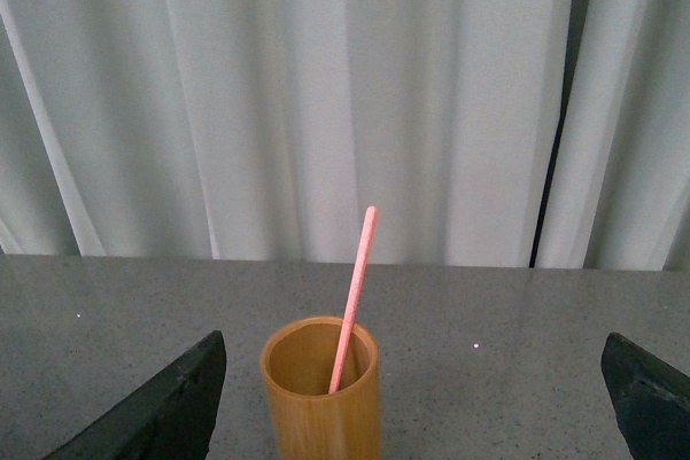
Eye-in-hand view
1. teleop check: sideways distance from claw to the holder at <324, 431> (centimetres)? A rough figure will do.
left by 4 cm
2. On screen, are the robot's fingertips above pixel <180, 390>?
yes
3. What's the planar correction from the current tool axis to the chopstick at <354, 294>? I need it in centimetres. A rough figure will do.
left by 2 cm, then down by 13 cm
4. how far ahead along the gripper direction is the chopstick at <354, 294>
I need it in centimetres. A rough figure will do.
19 cm
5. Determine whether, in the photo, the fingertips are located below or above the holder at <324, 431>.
above
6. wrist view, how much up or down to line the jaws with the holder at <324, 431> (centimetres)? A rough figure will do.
down by 18 cm
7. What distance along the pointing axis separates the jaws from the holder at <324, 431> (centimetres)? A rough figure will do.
12 cm
